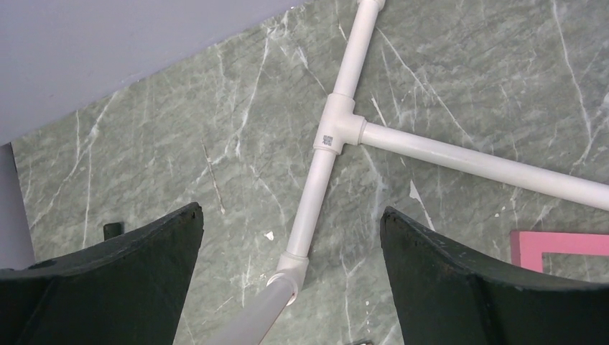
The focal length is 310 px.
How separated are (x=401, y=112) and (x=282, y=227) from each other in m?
0.199

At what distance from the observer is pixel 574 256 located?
0.324 meters

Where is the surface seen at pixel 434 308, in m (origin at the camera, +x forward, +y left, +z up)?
(0.088, -0.038, -0.038)

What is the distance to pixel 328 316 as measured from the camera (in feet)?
1.161

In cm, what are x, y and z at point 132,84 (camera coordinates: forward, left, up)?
(43.6, 24.3, 12.8)

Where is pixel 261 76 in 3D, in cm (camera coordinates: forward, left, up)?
(40.7, 5.6, 12.9)

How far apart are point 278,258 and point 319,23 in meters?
0.304

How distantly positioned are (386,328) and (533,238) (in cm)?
18.1

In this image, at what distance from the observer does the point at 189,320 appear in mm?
378

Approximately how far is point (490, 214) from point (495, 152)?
7.1 centimetres

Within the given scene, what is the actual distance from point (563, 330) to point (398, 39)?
1.295ft

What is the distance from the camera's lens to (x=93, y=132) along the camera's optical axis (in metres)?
0.436

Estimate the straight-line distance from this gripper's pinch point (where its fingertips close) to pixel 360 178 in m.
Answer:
0.233

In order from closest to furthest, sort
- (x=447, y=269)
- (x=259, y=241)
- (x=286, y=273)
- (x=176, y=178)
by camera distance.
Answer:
1. (x=447, y=269)
2. (x=286, y=273)
3. (x=259, y=241)
4. (x=176, y=178)

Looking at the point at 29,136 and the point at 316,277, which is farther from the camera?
the point at 29,136

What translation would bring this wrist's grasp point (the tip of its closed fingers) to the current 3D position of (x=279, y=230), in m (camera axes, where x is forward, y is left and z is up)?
(0.227, 0.024, -0.050)

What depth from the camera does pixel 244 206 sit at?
1.269 feet

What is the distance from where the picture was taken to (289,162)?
1.265ft

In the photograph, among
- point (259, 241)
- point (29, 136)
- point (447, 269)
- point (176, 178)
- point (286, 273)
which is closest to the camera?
point (447, 269)

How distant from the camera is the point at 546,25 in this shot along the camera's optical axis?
1.179ft

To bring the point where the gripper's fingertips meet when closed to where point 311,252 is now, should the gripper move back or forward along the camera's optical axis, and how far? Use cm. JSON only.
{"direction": "forward", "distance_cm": 21.8}

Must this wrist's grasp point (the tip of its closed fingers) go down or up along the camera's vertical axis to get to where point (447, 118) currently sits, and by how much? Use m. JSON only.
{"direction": "up", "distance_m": 0.083}

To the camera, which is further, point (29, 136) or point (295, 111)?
point (29, 136)

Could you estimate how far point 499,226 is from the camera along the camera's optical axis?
33.9cm

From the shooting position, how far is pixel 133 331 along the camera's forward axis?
89 mm

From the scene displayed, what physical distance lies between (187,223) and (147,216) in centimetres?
32.1
